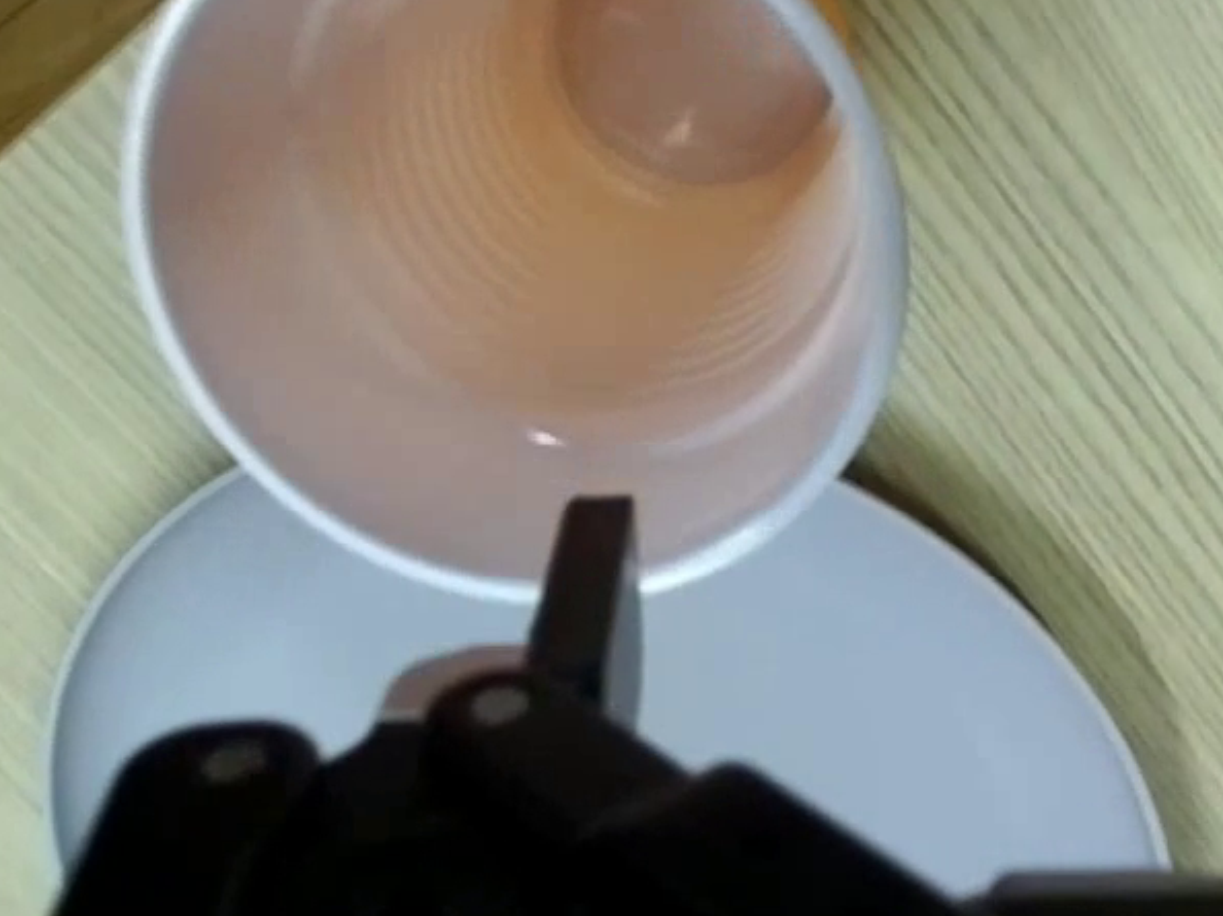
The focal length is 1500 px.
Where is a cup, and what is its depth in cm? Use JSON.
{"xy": [513, 202], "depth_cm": 25.1}
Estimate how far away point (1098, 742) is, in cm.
32.0
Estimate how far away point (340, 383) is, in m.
0.203
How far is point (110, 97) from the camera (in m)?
0.300
